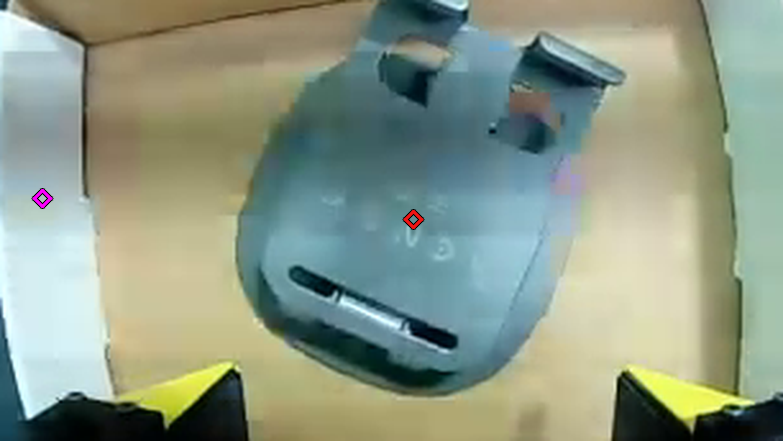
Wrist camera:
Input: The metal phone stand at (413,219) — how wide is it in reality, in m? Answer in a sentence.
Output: The metal phone stand at (413,219) has a width of 0.078 m.
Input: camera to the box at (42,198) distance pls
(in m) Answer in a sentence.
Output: Judging by eye, the box at (42,198) is 0.114 m from the camera.
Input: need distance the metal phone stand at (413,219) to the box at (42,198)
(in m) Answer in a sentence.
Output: The real-world distance between the metal phone stand at (413,219) and the box at (42,198) is approximately 0.097 m.
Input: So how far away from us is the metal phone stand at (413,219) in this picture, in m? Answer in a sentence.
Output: In this image, the depth of the metal phone stand at (413,219) is roughly 0.121 m.
